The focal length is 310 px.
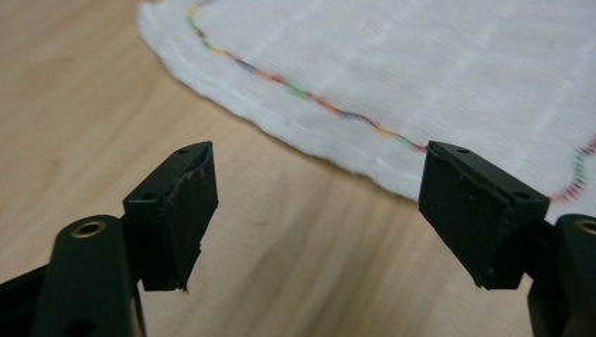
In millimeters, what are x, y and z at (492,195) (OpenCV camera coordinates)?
(44, 6, 69)

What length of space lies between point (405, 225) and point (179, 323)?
107 mm

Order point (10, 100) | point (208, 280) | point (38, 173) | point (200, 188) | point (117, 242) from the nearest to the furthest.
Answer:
1. point (117, 242)
2. point (200, 188)
3. point (208, 280)
4. point (38, 173)
5. point (10, 100)

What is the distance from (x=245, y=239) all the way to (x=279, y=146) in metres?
0.051

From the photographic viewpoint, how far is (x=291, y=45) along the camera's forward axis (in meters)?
0.190

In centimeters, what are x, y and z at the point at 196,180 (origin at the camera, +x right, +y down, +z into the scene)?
(-2.9, 0.3, 8.6)

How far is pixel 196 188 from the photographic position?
8.6cm

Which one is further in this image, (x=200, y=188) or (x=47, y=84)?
(x=47, y=84)

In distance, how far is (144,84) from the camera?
0.599 feet

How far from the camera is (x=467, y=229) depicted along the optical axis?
0.078 meters

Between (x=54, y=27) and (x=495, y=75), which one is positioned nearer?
(x=495, y=75)

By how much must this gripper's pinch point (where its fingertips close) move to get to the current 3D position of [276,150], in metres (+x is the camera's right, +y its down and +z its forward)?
(-0.016, -0.005, 0.052)

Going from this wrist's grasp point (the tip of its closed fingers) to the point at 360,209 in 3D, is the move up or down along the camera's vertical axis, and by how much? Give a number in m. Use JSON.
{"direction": "down", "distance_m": 0.024}

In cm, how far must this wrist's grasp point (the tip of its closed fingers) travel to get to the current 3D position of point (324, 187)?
4.6

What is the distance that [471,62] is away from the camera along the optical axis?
18.1 centimetres

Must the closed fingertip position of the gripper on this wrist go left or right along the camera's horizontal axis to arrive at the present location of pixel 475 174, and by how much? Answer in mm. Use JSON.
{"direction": "right", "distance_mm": 40}

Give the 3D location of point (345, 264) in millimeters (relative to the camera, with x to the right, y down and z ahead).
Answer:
(21, 42, 134)

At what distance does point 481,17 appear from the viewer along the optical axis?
0.196 m

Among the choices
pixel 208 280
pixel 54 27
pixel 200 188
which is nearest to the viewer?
pixel 200 188

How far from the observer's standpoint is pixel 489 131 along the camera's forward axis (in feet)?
0.524

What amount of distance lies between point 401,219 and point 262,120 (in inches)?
3.46

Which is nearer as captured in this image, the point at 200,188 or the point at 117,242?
the point at 117,242

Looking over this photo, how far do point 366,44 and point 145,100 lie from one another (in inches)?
5.39

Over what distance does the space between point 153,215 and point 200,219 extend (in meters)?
0.020

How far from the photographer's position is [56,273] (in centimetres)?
5.7

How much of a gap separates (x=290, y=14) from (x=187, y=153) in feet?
0.489

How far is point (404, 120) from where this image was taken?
0.163m
